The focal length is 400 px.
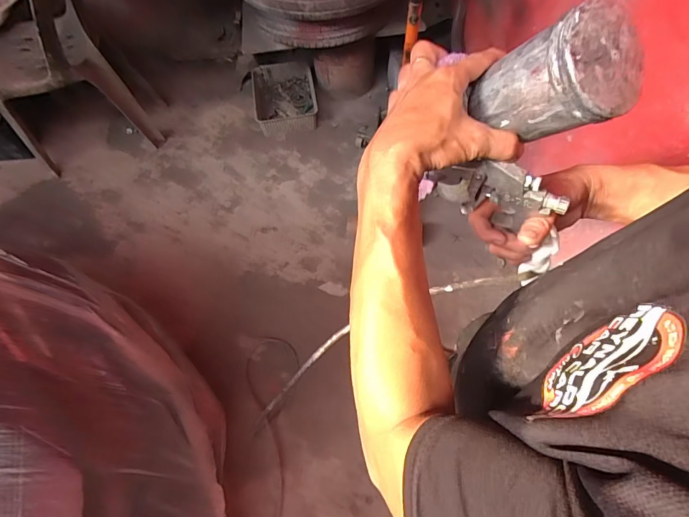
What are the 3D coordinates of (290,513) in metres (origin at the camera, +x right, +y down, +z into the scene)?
(-0.145, 0.687, 1.074)

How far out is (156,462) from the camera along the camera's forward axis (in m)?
0.643

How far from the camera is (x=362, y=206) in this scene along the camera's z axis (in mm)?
310

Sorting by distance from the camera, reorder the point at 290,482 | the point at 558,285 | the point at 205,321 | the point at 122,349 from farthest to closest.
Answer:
the point at 205,321, the point at 290,482, the point at 122,349, the point at 558,285

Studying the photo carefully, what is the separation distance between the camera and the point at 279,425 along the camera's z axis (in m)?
1.176

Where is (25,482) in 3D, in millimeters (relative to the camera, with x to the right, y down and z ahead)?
(-383, 269, 479)

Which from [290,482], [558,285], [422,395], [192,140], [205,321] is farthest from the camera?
[192,140]

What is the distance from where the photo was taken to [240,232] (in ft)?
4.829

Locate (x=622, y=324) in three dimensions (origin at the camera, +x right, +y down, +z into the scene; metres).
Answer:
(0.146, 0.034, 0.209)

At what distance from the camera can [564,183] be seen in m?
0.394

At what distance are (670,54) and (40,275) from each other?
51.58 inches

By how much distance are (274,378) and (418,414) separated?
105.2 centimetres

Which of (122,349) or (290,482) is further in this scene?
(290,482)

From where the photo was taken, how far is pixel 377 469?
0.270m

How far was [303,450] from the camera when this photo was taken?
45.94 inches

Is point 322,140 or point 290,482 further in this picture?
point 322,140

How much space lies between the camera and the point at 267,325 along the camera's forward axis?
1314mm

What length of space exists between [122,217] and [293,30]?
2.960ft

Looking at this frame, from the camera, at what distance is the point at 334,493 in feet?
3.698

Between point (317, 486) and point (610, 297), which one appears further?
point (317, 486)

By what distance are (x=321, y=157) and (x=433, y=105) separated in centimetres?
135.0

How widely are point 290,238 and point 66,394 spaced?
941 mm

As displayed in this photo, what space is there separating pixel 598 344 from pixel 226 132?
66.06 inches
